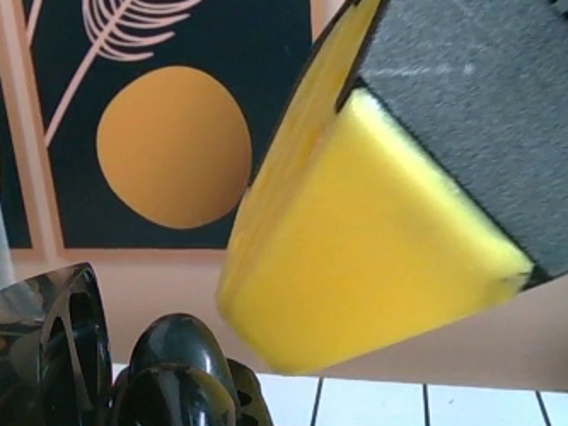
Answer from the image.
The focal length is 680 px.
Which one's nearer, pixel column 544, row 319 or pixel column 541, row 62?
pixel column 541, row 62
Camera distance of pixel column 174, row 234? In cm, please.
75.9
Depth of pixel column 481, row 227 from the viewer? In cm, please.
8.9
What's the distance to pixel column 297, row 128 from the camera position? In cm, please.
11.7
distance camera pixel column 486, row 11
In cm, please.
9.7
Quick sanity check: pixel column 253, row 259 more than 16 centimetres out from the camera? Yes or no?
no
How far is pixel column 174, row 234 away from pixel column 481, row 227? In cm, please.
68.7
